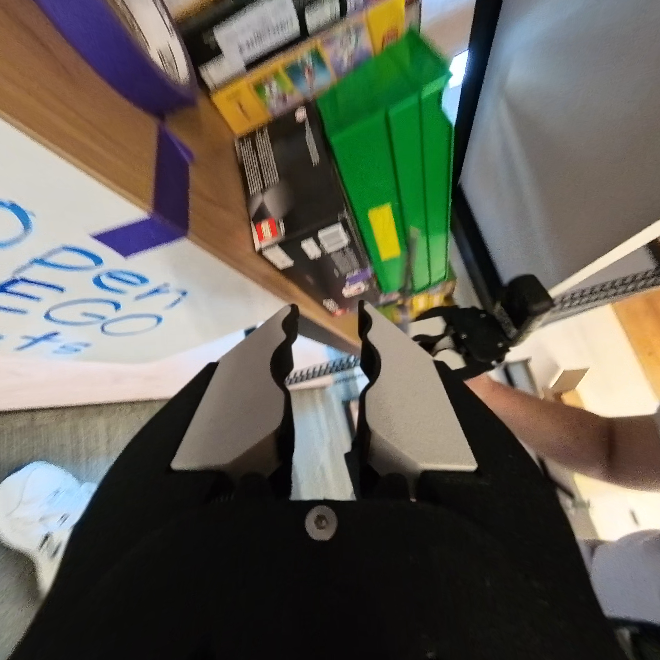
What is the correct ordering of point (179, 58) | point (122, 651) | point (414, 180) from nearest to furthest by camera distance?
1. point (122, 651)
2. point (179, 58)
3. point (414, 180)

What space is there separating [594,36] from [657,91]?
0.149m

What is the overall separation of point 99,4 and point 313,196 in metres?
0.156

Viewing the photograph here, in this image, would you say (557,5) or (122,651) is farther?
(557,5)

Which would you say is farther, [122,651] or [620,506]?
[620,506]

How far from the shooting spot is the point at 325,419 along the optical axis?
2.294 meters

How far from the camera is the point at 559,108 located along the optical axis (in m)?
0.505

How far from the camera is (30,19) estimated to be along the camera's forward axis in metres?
0.113

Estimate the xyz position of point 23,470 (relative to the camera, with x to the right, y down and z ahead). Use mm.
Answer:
(-573, 263, 518)

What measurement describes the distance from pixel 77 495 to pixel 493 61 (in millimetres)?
1387

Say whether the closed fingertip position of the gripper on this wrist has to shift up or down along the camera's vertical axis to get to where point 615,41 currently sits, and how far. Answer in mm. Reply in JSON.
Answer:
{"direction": "up", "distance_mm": 373}

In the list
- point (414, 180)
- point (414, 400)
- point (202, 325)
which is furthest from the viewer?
point (202, 325)

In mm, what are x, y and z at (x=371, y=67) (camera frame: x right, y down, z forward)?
(38, -240, 253)

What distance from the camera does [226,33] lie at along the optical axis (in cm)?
22.4

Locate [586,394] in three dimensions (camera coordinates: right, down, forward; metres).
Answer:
(2.605, 0.655, 2.815)

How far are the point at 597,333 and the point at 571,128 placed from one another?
3350 millimetres

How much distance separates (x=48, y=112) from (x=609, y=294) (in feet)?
4.818

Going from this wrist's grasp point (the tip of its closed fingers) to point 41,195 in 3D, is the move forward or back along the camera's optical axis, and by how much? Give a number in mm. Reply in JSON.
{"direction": "back", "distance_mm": 33}

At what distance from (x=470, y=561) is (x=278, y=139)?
33.0 cm

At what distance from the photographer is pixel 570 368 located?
8.930ft

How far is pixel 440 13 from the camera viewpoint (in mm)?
595

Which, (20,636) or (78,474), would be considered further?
(78,474)

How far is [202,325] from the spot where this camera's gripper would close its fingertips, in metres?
0.207

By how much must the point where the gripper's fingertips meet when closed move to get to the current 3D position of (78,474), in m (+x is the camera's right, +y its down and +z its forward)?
(-0.568, 0.341, 0.474)

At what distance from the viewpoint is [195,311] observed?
0.268m

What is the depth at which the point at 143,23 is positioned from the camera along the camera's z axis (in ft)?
0.595

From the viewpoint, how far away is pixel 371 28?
0.246 metres
